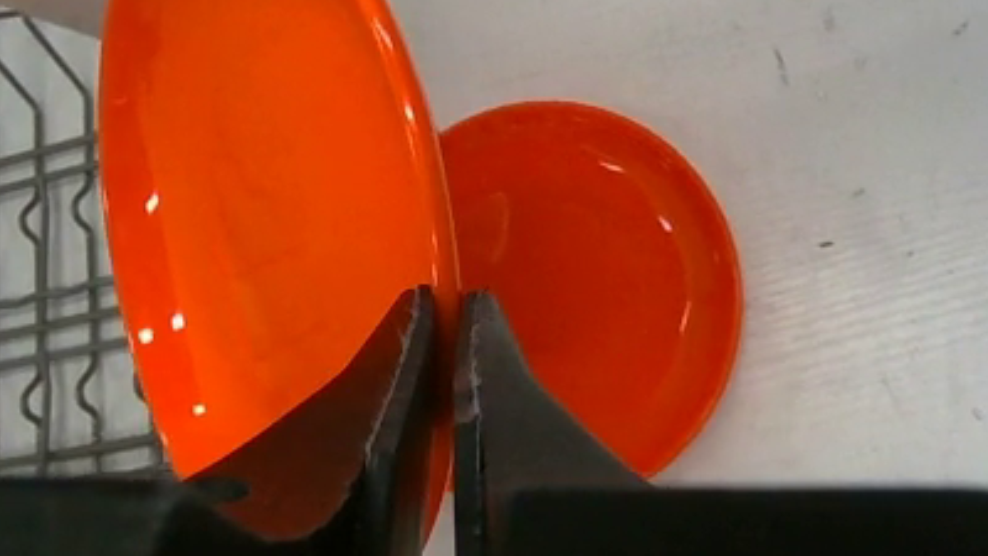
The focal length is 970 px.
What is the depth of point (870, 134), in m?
0.349
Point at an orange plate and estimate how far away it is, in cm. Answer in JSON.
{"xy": [596, 233], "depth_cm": 36.5}
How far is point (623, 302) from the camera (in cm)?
35.7
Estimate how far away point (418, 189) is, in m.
0.144
